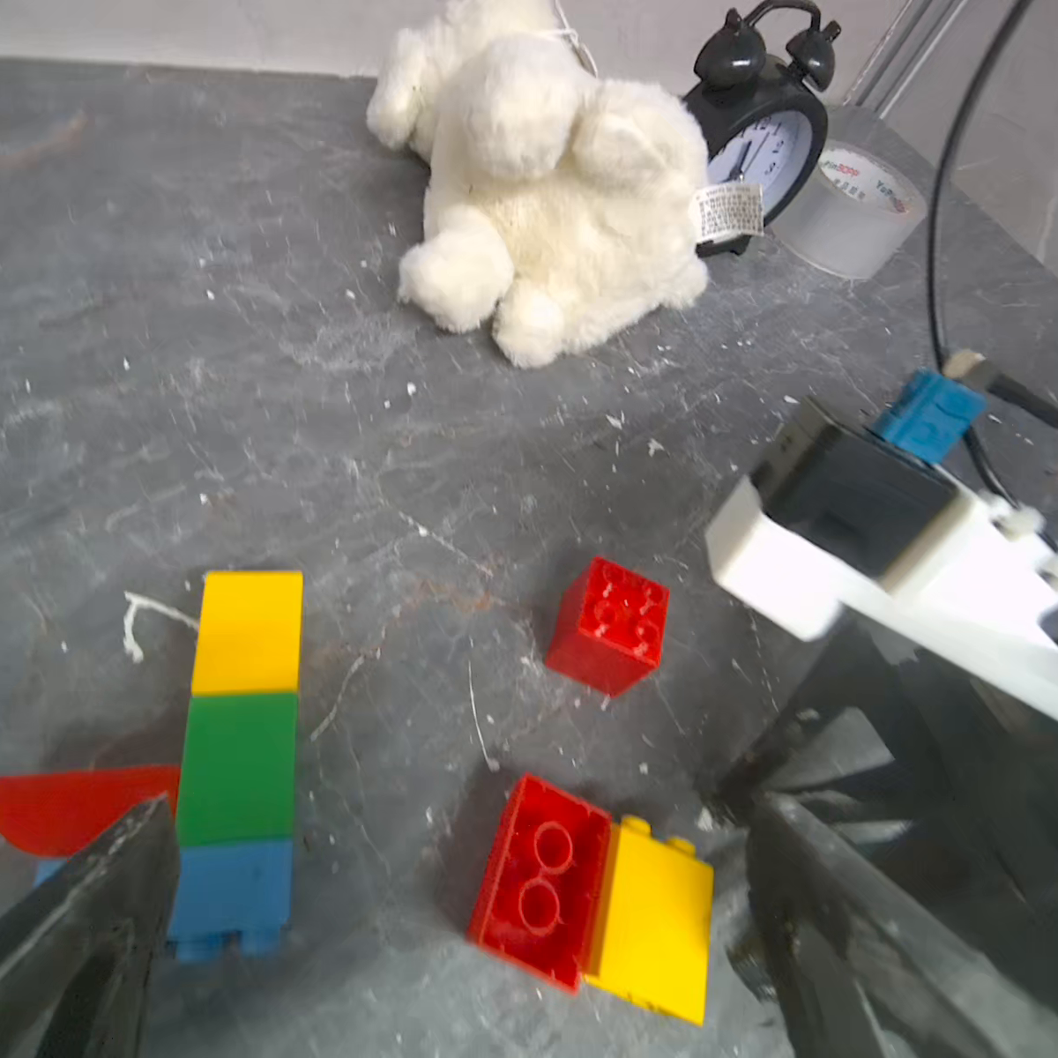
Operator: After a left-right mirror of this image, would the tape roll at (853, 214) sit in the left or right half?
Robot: Left.
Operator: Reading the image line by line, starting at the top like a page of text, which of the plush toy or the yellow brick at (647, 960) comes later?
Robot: The yellow brick.
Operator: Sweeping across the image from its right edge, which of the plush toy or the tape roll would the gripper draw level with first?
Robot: The tape roll.
